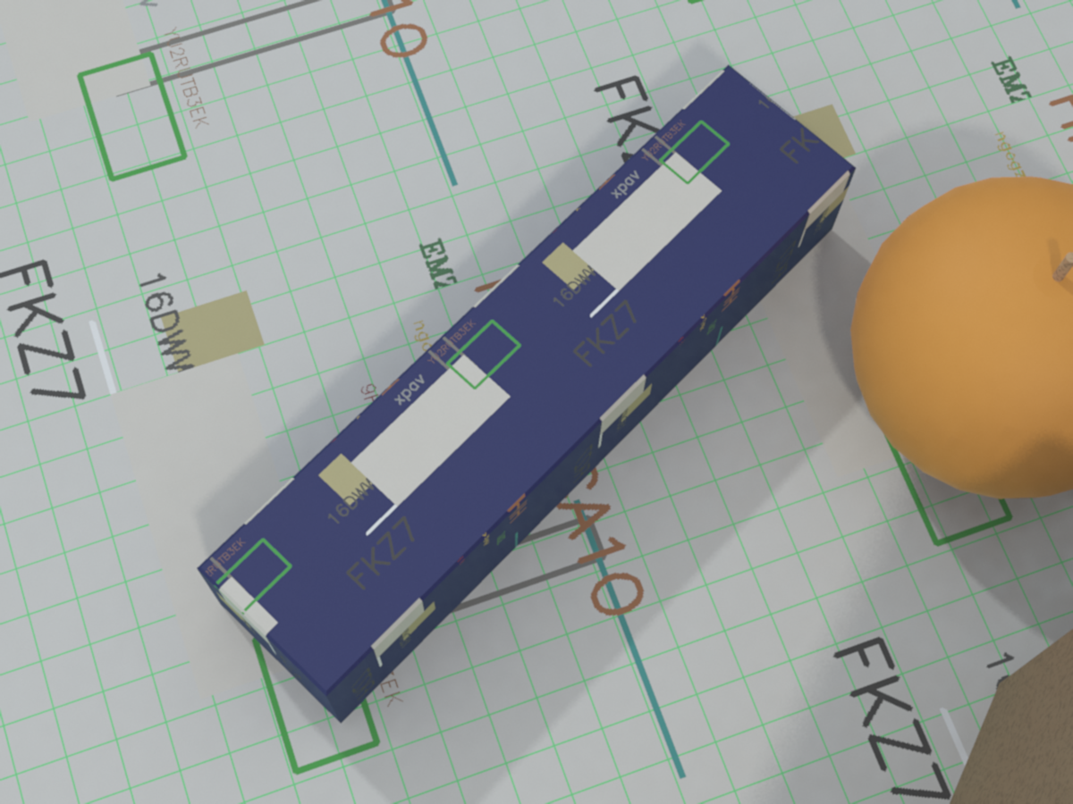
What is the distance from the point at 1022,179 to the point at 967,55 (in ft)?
0.30

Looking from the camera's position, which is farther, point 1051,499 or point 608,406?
point 1051,499

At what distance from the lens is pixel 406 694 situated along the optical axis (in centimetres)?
43.0

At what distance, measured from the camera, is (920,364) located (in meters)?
0.40

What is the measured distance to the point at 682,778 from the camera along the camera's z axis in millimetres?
424

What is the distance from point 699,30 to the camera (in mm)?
496

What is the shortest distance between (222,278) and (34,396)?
5.7 centimetres

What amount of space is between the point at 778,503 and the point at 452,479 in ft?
0.29

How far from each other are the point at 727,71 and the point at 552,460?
0.11 m

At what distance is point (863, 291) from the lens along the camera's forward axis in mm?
423

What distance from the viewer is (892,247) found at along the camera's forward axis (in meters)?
0.42

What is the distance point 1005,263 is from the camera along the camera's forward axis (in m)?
0.39

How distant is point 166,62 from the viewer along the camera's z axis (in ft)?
1.61

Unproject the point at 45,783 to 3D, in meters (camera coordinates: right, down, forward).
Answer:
(-0.118, 0.091, 0.421)

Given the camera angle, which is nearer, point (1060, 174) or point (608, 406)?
point (608, 406)

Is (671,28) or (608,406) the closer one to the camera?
(608,406)

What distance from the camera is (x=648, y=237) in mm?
433

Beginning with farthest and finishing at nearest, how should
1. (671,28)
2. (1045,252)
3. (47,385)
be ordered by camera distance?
(671,28) > (47,385) > (1045,252)

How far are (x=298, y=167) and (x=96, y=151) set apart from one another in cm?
5.6

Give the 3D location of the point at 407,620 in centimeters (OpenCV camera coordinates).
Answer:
(-3.0, 5.0, 40.3)

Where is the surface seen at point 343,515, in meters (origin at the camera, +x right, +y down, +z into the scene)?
(-0.045, 0.026, 0.407)

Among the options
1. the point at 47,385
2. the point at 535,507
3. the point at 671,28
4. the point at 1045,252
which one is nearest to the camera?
the point at 1045,252

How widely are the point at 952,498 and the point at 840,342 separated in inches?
1.98
